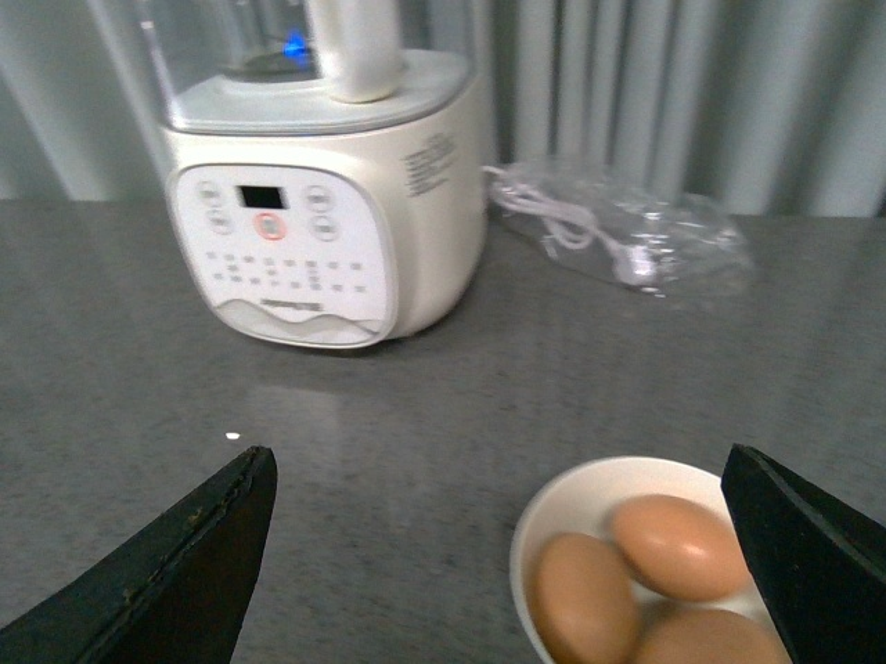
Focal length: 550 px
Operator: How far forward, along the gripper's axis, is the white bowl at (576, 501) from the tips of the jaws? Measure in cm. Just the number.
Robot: 10.6
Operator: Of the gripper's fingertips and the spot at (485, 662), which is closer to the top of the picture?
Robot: the gripper's fingertips
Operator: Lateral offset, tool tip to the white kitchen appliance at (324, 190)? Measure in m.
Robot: left by 0.078
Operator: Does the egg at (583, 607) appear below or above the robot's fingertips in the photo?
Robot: below
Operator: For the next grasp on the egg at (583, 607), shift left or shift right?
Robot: right
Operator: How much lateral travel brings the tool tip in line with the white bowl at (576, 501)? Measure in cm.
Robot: right by 5.2
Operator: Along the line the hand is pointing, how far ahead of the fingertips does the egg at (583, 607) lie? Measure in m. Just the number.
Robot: 0.055
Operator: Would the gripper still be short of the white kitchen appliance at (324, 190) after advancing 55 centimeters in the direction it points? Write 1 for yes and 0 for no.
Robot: 0
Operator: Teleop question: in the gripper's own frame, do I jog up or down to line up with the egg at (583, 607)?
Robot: down
